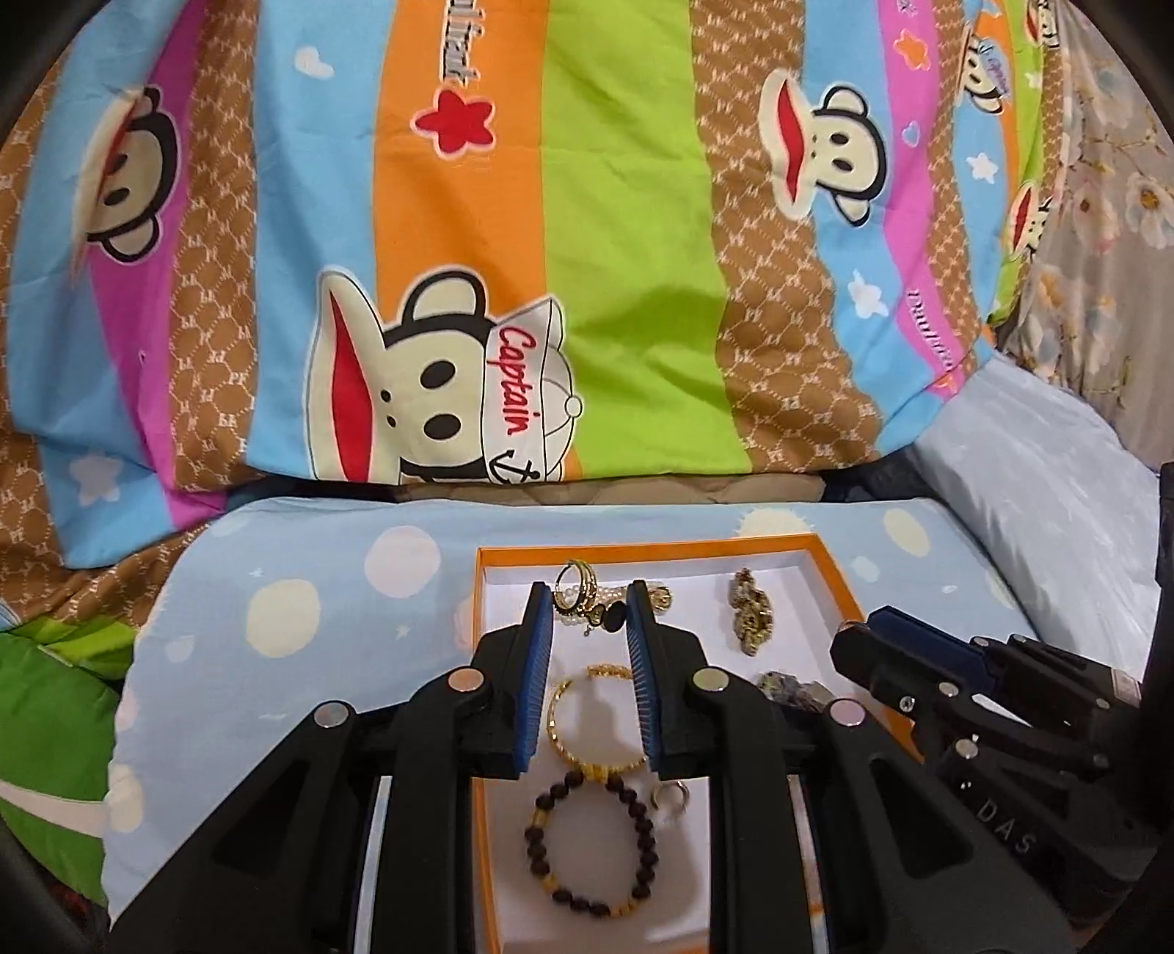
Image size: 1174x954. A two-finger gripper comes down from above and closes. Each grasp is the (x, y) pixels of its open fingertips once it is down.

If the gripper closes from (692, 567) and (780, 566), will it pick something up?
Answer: No

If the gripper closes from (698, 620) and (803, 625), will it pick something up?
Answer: Yes

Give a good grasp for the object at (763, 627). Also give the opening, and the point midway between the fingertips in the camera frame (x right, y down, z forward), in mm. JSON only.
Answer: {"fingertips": [[717, 613], [780, 609]], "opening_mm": 42, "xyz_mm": [95, 78, 241]}

